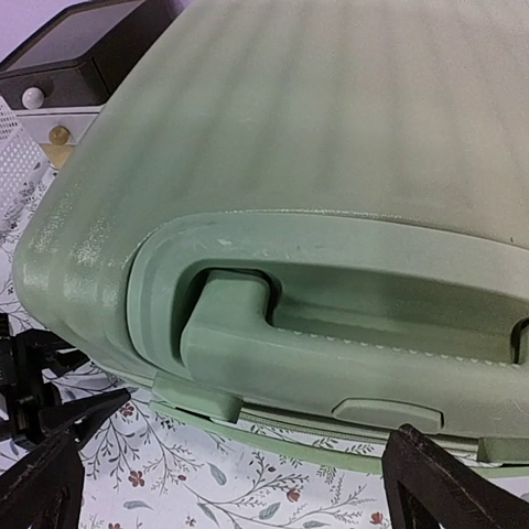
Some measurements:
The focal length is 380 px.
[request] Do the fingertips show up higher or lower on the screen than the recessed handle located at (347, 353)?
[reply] lower
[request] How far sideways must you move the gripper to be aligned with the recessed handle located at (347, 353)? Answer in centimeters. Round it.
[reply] 4 cm to the right
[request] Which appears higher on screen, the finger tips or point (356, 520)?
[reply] the finger tips
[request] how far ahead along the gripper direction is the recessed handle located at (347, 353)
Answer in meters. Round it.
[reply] about 0.03 m
